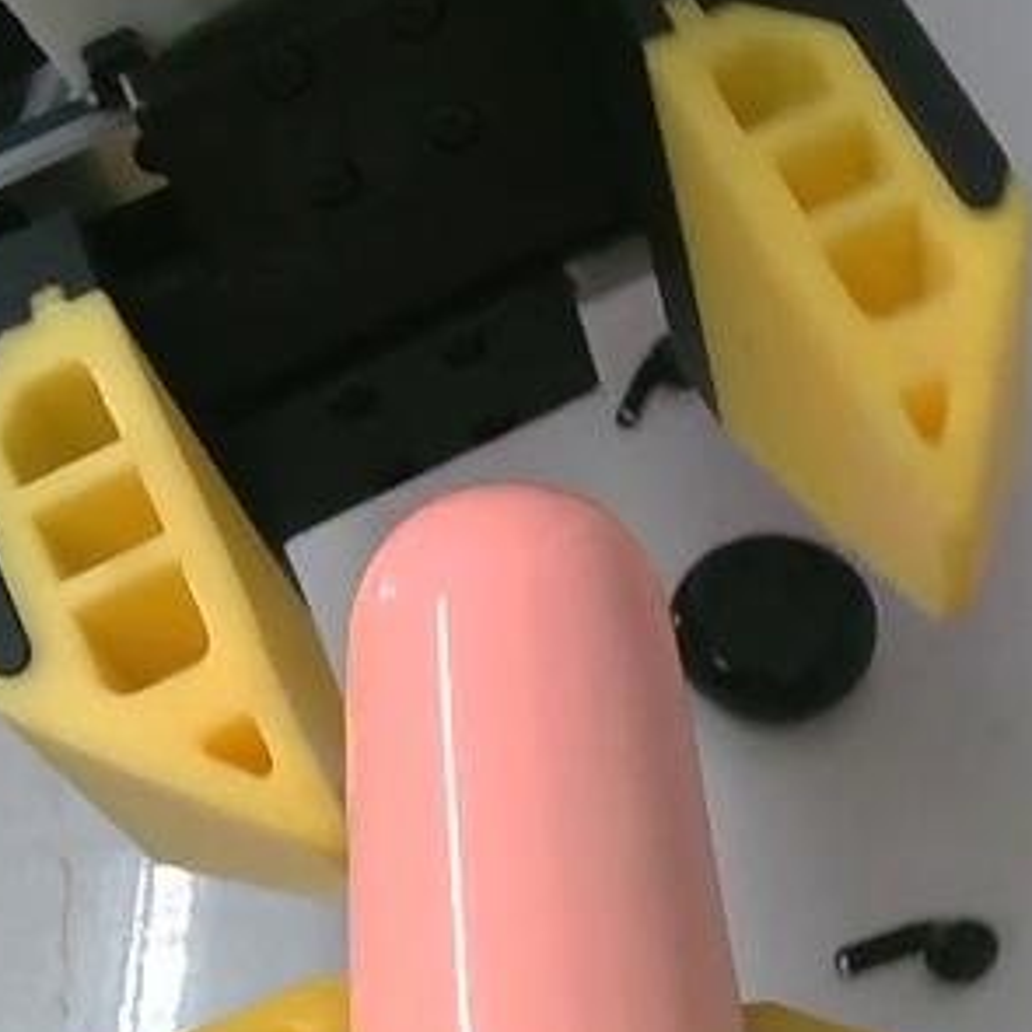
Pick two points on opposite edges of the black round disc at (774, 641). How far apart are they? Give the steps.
True size ≈ 4.6 cm
Endpoints: (774, 533), (774, 722)
Apparent size = 722 - 533 = 189 px
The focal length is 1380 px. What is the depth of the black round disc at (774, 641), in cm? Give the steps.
Distance from the camera = focal length * true size / apparent size = 1380 * 4.6 / 189 = 33.6 cm
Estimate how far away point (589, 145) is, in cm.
16.8
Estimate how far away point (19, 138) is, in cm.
15.5
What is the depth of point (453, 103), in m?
0.158
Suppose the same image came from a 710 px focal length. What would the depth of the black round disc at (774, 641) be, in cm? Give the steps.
Distance from the camera = focal length * true size / apparent size = 710 * 4.6 / 189 = 17.3 cm
